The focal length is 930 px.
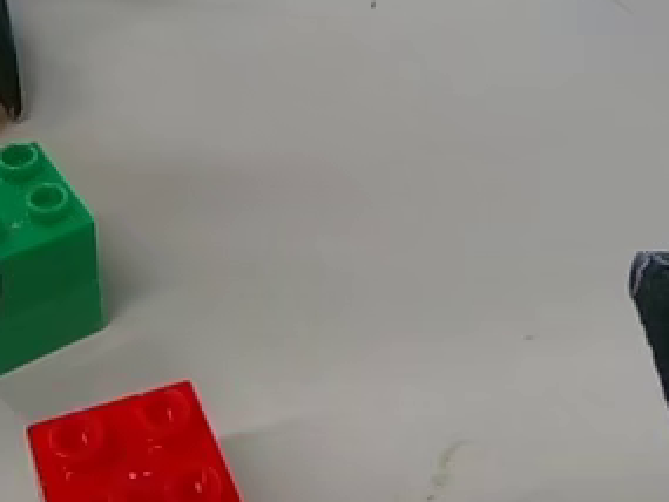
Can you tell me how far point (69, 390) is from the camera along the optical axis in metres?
0.200

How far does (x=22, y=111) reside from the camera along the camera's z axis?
26.0 cm

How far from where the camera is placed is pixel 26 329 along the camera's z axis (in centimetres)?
19.6

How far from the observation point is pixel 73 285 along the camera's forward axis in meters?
0.197

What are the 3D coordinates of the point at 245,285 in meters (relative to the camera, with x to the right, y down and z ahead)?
(-0.022, 0.008, 0.226)

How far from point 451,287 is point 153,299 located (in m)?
0.073

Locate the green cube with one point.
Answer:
(8,245)

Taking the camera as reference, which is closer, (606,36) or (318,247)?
(318,247)

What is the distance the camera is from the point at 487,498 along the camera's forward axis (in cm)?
19.3

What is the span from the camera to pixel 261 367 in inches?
8.26

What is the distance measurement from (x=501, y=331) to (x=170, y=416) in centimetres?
9.4

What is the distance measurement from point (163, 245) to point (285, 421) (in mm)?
58

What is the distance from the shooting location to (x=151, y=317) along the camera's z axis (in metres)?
0.216

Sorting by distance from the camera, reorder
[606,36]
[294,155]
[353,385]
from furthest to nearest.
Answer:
1. [606,36]
2. [294,155]
3. [353,385]

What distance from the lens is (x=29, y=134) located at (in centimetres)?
25.4

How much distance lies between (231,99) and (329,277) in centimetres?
7.3

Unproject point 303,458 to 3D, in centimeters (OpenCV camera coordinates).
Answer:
(-0.6, 4.2, 19.5)

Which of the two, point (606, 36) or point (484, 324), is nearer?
point (484, 324)
